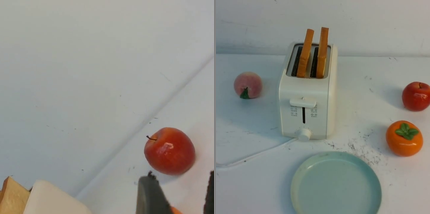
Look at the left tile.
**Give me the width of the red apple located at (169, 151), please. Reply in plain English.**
About 7.9 cm, judging by the image.

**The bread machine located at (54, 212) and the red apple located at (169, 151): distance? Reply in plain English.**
Roughly 24.6 cm in a straight line.

